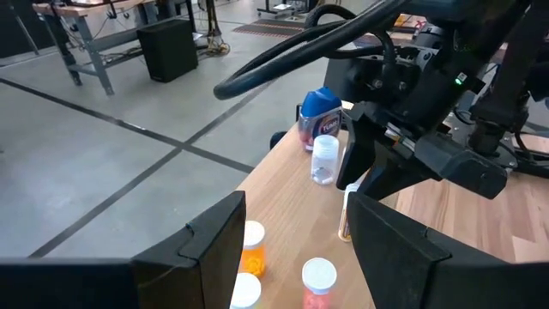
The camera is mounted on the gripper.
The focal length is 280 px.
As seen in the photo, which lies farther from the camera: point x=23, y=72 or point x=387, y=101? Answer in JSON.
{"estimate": "point x=23, y=72"}
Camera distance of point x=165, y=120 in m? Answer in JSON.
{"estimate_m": 2.59}
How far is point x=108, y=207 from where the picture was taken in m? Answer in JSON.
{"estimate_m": 1.72}
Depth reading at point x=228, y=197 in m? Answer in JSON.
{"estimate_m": 0.10}
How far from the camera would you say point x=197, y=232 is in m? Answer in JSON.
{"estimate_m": 0.07}
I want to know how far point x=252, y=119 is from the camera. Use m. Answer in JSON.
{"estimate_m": 2.56}
